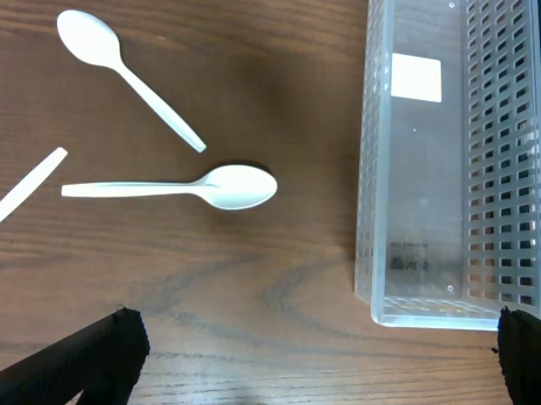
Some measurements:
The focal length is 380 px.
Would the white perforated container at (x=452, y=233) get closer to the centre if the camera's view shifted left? No.
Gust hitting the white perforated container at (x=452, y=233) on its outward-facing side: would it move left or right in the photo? Left.
